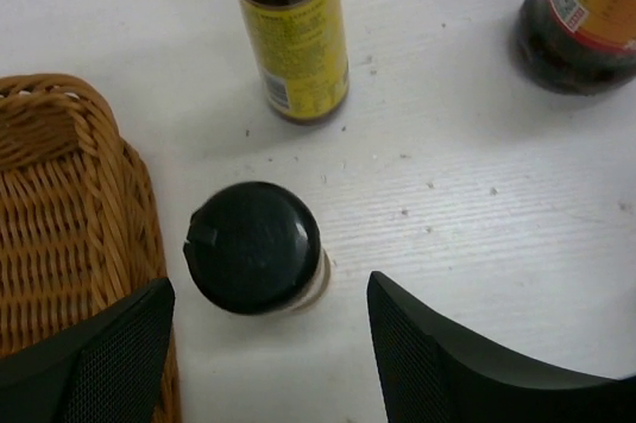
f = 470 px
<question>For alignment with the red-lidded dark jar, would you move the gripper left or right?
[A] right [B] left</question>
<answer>[A] right</answer>
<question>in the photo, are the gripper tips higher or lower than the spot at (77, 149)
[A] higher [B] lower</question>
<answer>[B] lower</answer>
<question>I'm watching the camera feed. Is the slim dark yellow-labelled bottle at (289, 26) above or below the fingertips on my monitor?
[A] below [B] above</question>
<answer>[B] above</answer>
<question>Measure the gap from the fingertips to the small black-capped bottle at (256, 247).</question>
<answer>1.6cm</answer>
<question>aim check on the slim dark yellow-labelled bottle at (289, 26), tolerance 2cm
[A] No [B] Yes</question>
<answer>[A] No</answer>
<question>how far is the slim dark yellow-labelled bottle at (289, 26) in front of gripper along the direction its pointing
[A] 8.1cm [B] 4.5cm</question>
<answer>[A] 8.1cm</answer>
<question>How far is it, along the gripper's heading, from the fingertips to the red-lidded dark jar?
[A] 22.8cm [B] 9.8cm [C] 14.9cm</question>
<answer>[B] 9.8cm</answer>
